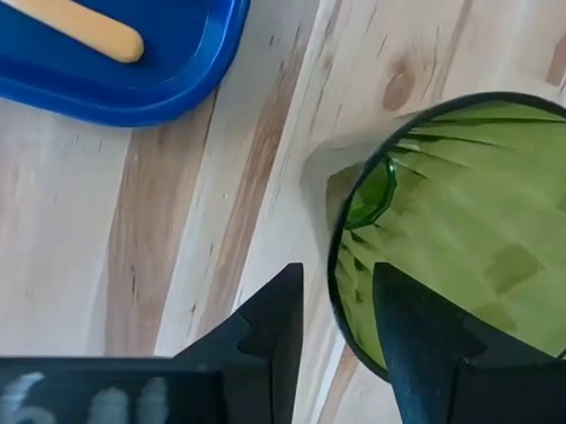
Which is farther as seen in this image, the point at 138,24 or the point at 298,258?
the point at 298,258

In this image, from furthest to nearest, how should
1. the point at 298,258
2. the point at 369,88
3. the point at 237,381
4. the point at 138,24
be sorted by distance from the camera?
the point at 298,258
the point at 369,88
the point at 138,24
the point at 237,381

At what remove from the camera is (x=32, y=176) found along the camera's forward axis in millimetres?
240

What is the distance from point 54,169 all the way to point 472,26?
0.280 m

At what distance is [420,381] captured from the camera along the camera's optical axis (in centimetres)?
7.2

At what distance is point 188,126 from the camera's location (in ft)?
0.792

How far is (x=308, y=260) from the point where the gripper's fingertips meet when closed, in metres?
0.159

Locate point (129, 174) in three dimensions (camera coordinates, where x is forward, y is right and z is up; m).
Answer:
(0.244, -0.096, 0.023)

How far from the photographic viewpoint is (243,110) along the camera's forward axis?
242mm

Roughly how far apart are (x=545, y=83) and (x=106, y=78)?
288 millimetres

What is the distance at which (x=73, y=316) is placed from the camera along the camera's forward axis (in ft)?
0.855

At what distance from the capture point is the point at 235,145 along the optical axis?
0.808ft

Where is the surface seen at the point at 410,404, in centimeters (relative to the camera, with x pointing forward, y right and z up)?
(7.7, 2.7, -4.0)

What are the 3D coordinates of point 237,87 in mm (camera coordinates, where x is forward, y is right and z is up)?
(239, -28, 77)

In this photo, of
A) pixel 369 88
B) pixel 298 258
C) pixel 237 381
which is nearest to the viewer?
pixel 237 381

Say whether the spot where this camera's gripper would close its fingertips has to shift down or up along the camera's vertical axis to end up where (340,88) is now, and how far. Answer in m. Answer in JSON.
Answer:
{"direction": "up", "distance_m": 0.099}

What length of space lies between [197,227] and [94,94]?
97 millimetres

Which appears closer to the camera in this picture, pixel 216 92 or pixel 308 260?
pixel 216 92

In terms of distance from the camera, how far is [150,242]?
0.254 metres

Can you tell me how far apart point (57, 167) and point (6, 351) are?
13.0cm

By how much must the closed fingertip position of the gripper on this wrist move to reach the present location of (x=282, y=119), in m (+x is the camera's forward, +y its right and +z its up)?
(0.137, -0.017, 0.079)

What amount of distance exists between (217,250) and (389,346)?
0.184m

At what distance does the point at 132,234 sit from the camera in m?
0.253

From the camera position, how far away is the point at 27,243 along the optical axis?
0.248 meters

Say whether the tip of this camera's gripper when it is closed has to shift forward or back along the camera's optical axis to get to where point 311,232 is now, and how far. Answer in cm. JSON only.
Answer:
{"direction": "forward", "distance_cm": 15.4}

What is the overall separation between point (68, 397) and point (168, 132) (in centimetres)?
22.0

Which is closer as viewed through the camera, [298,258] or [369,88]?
[369,88]
